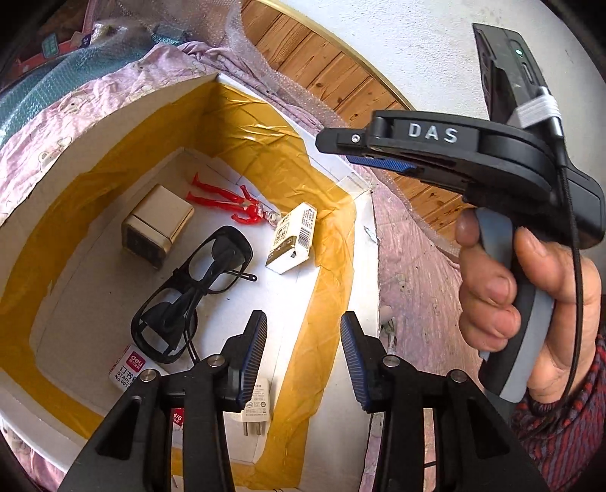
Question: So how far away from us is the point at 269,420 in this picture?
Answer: 0.173 metres

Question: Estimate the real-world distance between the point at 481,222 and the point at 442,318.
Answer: 0.577 metres

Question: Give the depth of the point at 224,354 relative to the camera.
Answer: 0.083 metres

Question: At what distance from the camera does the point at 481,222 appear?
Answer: 0.096 metres

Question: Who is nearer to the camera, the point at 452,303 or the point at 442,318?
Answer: The point at 442,318

